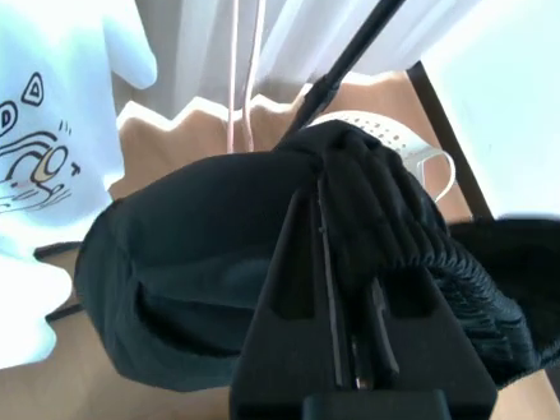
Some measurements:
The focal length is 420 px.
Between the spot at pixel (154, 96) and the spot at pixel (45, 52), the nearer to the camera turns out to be the spot at pixel (45, 52).
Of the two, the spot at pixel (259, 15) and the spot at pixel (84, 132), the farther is the spot at pixel (259, 15).
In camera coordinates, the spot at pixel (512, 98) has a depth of 1.327 m.
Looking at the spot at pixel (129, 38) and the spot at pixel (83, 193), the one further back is the spot at pixel (83, 193).
